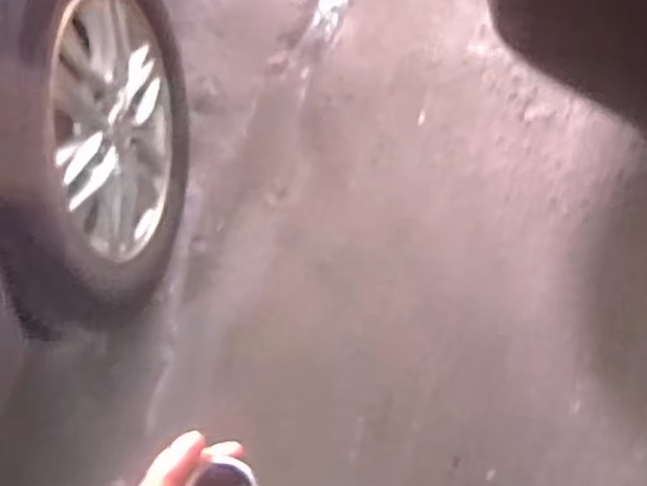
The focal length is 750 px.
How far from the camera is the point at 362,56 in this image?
169.1 centimetres

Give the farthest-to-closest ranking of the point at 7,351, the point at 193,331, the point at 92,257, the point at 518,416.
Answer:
the point at 193,331 > the point at 518,416 > the point at 92,257 > the point at 7,351

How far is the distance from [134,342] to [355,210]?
517 mm

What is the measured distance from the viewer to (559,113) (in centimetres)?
153.9

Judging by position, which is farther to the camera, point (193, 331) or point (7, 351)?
point (193, 331)

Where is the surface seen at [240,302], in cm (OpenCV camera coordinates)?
(-15.8, 12.4, 154.4)

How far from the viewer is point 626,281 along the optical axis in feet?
4.629

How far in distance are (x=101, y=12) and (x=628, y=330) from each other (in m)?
1.061

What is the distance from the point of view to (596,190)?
1479mm

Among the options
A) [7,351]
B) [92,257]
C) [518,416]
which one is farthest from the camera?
[518,416]

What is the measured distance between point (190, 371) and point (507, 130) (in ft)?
2.644

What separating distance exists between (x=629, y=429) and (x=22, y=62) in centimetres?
114.4

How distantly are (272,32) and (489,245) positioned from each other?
2.229 feet

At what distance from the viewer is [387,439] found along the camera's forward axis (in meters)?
1.396

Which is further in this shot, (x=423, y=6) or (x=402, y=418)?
(x=423, y=6)

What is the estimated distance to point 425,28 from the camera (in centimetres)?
167.6

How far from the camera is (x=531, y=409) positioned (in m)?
1.367

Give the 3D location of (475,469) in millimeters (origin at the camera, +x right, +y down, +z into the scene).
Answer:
(288, 431, 1364)

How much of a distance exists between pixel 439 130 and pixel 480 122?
87mm

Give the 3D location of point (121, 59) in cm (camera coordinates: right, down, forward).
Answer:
(-32.0, -29.4, 134.5)

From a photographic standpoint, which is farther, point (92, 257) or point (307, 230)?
point (307, 230)

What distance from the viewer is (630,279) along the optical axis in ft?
4.629

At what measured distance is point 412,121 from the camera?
163.1 centimetres
